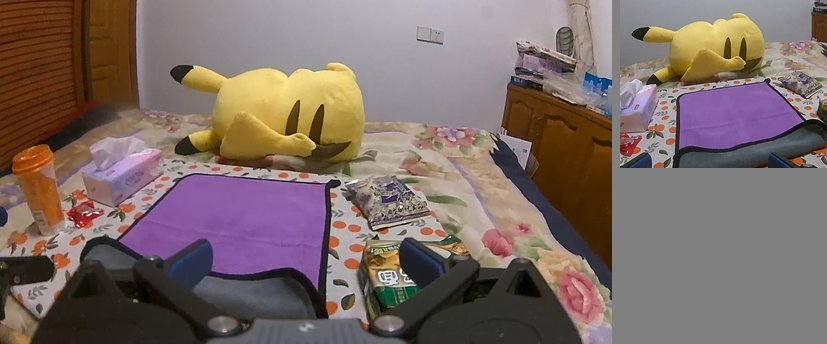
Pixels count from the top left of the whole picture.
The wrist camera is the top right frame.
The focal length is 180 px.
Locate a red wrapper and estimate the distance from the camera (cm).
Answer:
(625, 143), 32.5 cm

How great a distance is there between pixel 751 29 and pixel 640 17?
50.99 inches

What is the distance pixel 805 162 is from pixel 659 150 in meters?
0.28

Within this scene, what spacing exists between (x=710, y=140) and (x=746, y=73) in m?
0.45

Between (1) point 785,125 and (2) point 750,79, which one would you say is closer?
(1) point 785,125

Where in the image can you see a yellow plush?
(714, 51)

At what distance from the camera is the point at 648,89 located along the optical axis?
1.547 feet

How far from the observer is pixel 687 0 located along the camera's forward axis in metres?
1.56

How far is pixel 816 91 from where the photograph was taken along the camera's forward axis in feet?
1.76

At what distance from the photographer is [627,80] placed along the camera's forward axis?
76.9cm

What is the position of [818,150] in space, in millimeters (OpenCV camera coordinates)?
(191, 122, 304)

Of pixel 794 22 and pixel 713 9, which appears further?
pixel 794 22

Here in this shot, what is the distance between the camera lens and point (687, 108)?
1.543 feet

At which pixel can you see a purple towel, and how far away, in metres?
(733, 114), 0.433 metres

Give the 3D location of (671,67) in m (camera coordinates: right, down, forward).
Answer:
(-0.209, -0.073, 0.713)

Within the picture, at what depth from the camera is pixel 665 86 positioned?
0.67m

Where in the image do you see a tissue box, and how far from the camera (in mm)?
(634, 109), 373 mm

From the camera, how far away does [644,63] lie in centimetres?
95.9

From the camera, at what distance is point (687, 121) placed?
413 mm

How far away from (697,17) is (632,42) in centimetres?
67.6

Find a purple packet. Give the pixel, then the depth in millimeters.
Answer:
[801, 84], 524 millimeters
